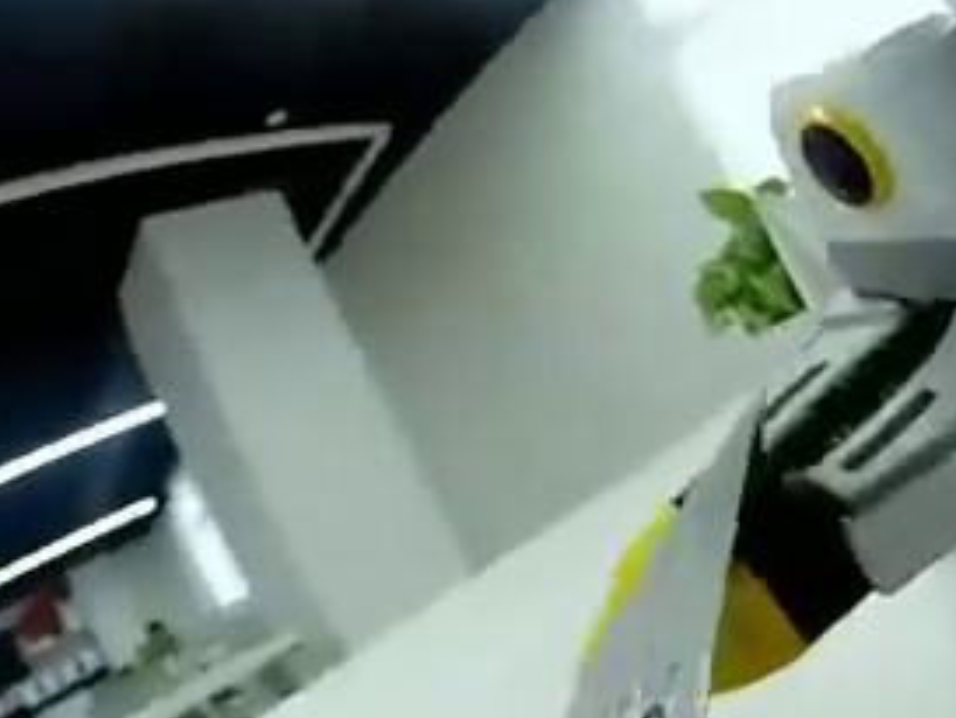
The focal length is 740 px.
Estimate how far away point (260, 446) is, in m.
2.68
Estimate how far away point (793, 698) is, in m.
0.29
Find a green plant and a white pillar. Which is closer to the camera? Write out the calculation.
Green plant: at (740, 288), depth ~ 115.2 cm
White pillar: at (299, 453), depth ~ 276.7 cm
Depths: 115.2 < 276.7
Answer: green plant
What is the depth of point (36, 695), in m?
3.58
